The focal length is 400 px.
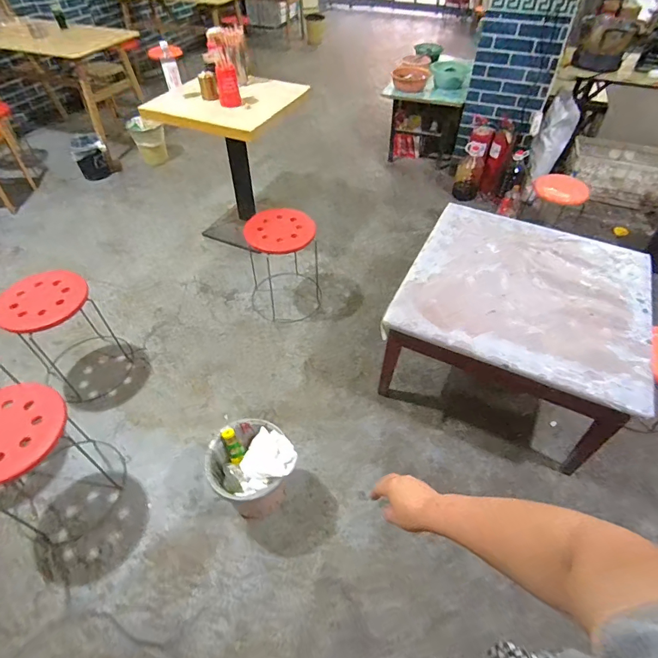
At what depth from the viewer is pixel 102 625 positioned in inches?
45.51

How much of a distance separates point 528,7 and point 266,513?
2.73 meters

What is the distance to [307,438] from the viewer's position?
155.8cm

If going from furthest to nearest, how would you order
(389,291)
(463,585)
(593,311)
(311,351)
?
1. (389,291)
2. (311,351)
3. (593,311)
4. (463,585)

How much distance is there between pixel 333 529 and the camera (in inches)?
51.46

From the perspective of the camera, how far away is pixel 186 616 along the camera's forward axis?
1.15 metres

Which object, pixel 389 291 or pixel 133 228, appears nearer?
pixel 389 291

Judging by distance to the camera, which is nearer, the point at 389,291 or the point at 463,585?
the point at 463,585

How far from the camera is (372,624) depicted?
47.13 inches

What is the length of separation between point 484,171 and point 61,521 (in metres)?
2.81

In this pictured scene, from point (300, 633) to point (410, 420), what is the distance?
76.0 centimetres

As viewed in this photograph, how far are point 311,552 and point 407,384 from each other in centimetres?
76.9

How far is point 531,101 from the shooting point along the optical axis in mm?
2383

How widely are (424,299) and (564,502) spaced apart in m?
0.85

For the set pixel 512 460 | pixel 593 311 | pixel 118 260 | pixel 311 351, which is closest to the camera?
pixel 593 311

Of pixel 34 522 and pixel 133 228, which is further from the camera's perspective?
pixel 133 228

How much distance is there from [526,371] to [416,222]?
5.041 feet

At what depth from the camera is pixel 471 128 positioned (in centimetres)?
254.9

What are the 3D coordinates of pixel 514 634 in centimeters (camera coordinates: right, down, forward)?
(51.1, 84.3, 111.3)

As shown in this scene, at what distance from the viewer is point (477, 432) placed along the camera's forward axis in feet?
5.04

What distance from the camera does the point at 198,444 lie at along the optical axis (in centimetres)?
154.5

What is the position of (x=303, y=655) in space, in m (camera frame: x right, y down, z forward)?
(-0.070, 0.904, 1.121)

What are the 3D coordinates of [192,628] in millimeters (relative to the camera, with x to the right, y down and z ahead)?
(-382, 838, 1132)
